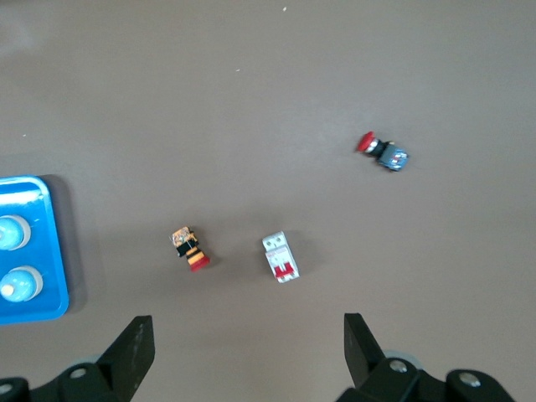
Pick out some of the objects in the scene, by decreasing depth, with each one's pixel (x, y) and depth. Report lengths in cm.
- blue plastic tray: [27, 197], 58.9 cm
- orange black toy figure: [184, 239], 55.8 cm
- blue toy figure: [388, 155], 53.0 cm
- white toy car: [283, 265], 51.7 cm

